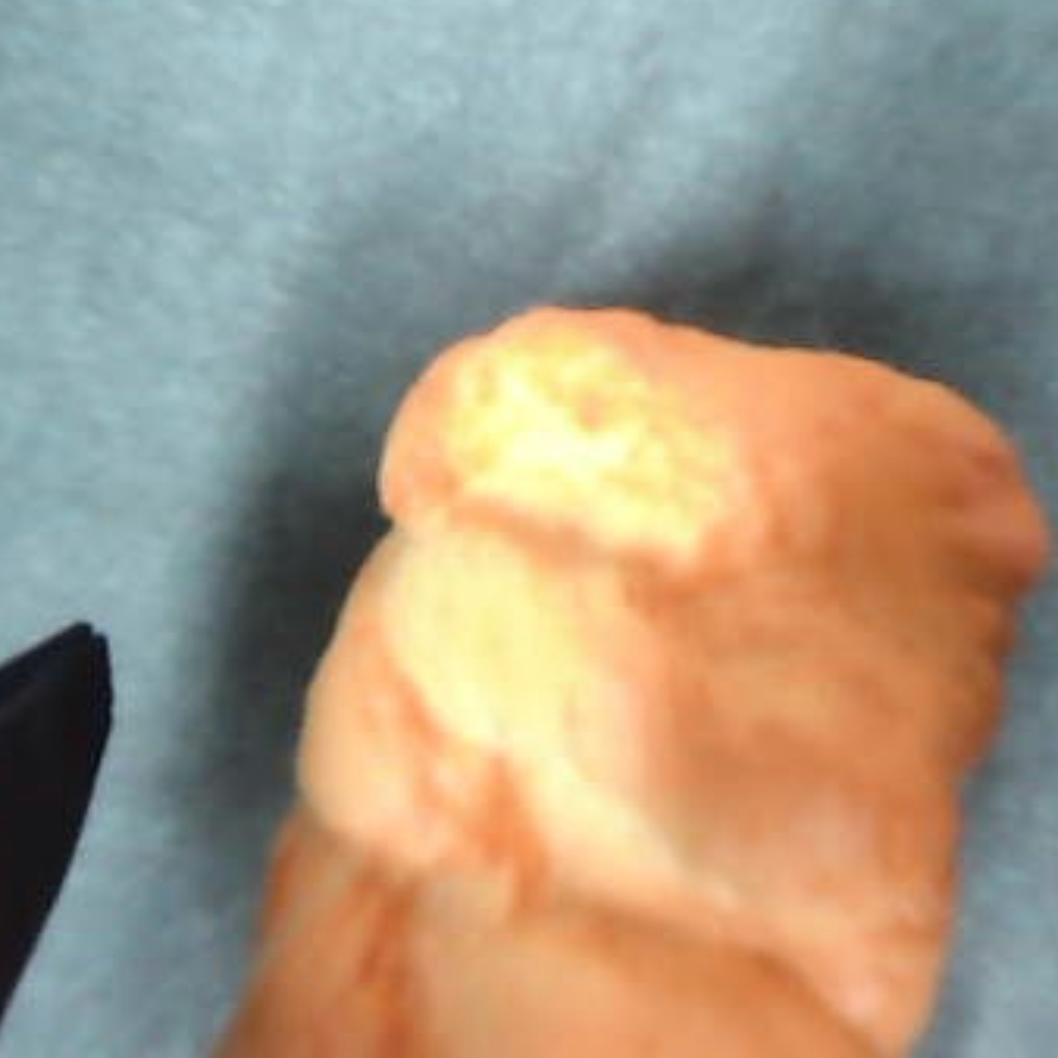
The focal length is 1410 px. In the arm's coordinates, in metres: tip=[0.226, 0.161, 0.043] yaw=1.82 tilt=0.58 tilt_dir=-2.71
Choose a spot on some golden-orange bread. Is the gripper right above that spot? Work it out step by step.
Golden-orange bread: at (658, 693)
Going straight down, the gripper lands at: (599, 666)
Gap right in the picture ≈ 0.007 m
Gap up in the picture ≈ -0.001 m
Picture right, in the arm's axes = (cos(yaw), sin(yaw)) = (cos(1.82), sin(1.82)) = (-0.247, 0.969)
Picture up, in the arm's axes = (-sin(yaw), cos(yaw)) = (-0.969, -0.247)
Move = gap right × picture right + gap up × picture up = 0.007 × (-0.247, 0.969) + (-0.001) × (-0.969, -0.247) = (-0.001, 0.007) m
Goal = tip + move = (0.226, 0.161) + (-0.001, 0.007) = (0.225, 0.168) m
Distance to move = √((-0.001)² + 0.007²) = 0.007 m
Lined up (within 0.02 m)? 0.007 < 0.02, so yes
